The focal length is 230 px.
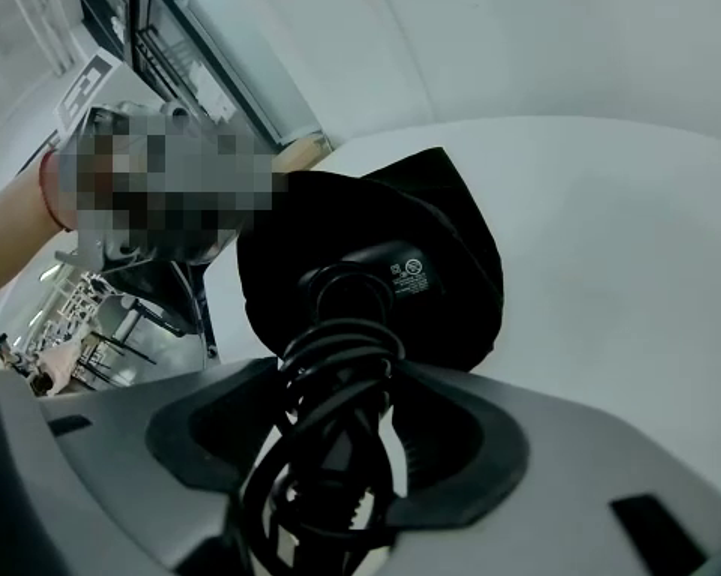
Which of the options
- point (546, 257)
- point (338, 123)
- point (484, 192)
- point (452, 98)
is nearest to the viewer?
point (546, 257)

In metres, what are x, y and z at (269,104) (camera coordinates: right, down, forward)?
(-0.588, -1.207, 1.118)

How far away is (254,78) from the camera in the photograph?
0.963m

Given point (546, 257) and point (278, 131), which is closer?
point (546, 257)

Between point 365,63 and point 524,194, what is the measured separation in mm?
511

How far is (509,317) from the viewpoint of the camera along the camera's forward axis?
17.6 cm

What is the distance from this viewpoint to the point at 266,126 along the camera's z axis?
1.276m

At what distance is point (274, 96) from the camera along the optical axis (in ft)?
3.448

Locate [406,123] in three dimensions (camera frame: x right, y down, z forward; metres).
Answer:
(0.134, -0.432, 0.505)

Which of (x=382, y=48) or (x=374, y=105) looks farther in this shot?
(x=374, y=105)

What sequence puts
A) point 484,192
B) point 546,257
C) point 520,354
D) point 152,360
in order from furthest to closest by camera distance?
point 152,360
point 484,192
point 546,257
point 520,354

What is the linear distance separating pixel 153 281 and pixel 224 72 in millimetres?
1422

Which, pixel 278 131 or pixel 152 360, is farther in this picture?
pixel 152 360

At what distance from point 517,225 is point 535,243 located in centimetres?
3.0

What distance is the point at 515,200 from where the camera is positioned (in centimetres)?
22.7

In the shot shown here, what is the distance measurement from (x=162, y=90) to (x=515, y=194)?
10.927 ft

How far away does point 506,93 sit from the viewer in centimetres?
32.0

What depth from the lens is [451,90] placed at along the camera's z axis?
37.6cm

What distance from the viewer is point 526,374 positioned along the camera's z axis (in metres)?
0.149

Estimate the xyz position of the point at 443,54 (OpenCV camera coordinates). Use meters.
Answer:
(0.192, -0.471, 0.311)

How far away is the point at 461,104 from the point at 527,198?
0.355 metres

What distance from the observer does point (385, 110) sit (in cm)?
49.8

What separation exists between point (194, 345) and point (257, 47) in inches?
90.39
